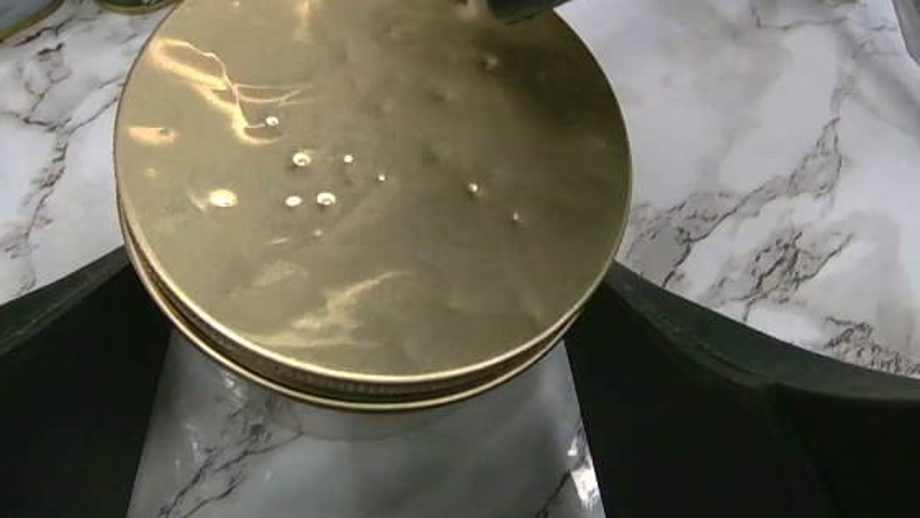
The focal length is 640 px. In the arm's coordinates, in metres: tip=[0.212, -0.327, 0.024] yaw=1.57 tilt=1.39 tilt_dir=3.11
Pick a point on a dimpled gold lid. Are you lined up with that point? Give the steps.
Dimpled gold lid: pixel (372, 176)
Where the gripper would land if lowered straight down: (373, 256)
Offset right in the image ≈ -0.006 m
Offset up in the image ≈ -0.010 m, ignoring height (the point only appears above the landing spot because of the viewpoint)
Image right, in the arm's axes = (cos(yaw), sin(yaw)) = (cos(1.57), sin(1.57)) = (0.001, 1.000)
Image up, in the arm's axes = (-sin(yaw), cos(yaw)) = (-1.000, 0.001)
Move = offset right × image right + offset up × image up = -0.006 × (0.001, 1.000) + (-0.010) × (-1.000, 0.001) = (0.010, -0.006) m
Goal = tip + move = (0.212, -0.327) + (0.010, -0.006) = (0.222, -0.333) m
Length of the move = √(0.010² + (-0.006)²) = 0.012 m
Lined up (within 0.02 m)? 0.012 < 0.02, so yes
